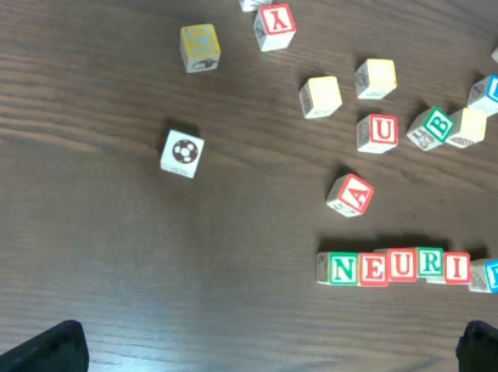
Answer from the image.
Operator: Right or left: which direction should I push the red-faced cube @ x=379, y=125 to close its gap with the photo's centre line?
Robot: left
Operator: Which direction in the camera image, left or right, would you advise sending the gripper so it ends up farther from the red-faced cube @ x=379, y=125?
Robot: left
